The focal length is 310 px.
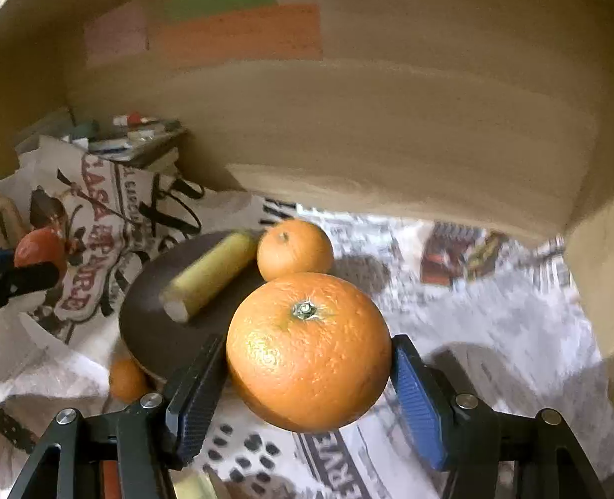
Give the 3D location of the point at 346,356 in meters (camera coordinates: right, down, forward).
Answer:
(0.012, 0.032, 0.088)

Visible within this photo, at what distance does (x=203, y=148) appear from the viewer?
0.383 metres

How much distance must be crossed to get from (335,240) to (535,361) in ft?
0.862

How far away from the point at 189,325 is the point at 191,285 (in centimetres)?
3.6

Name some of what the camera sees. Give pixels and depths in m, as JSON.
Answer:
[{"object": "large orange", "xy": [309, 351], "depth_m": 0.088}]

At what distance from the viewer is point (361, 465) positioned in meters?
0.161

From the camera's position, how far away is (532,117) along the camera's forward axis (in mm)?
230

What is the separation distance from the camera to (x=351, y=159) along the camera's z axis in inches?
13.19

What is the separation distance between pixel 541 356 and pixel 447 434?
0.251 m

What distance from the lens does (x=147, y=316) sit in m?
0.247

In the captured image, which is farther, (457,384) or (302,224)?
(302,224)

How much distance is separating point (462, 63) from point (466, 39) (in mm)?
27

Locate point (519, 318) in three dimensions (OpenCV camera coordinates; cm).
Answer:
(22.2, 6.9, 25.9)

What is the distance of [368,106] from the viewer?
0.959 ft

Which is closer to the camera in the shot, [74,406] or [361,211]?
[74,406]

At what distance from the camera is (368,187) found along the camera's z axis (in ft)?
1.141

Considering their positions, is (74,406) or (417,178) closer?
(74,406)

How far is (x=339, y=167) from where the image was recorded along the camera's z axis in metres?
0.345
